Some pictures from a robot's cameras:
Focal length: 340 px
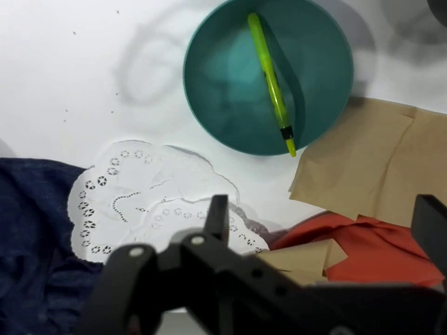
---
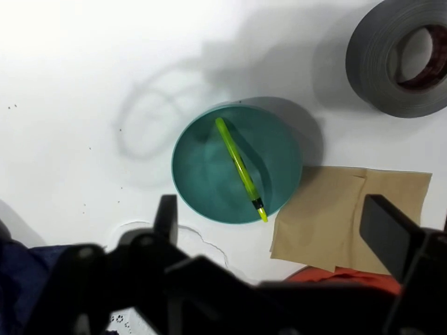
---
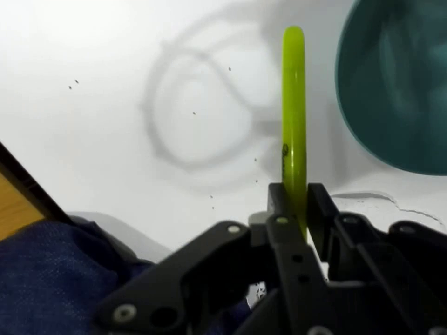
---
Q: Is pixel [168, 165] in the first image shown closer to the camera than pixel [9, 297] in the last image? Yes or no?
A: No.
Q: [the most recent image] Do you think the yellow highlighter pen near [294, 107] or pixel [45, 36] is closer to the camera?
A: The yellow highlighter pen near [294, 107].
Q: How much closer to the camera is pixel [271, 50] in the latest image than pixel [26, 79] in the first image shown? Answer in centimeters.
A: 13.2 cm.
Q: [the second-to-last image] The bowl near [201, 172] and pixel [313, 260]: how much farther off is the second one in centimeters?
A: About 9.1 cm.
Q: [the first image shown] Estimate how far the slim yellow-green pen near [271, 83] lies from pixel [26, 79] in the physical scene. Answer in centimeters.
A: About 28.1 cm.
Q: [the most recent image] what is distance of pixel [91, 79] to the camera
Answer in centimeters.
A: About 31.6 cm.
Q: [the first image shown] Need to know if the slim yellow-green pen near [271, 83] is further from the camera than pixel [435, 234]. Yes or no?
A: Yes.
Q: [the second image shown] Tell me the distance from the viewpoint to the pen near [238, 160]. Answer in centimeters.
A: About 47.4 cm.
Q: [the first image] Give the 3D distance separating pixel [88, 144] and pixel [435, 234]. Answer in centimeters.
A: About 42.9 cm.
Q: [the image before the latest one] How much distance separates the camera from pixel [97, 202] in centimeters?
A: About 52.6 cm.
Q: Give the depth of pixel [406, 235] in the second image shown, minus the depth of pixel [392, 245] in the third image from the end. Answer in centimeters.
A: -39.5 cm.
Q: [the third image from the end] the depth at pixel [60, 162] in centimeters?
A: About 48.5 cm.
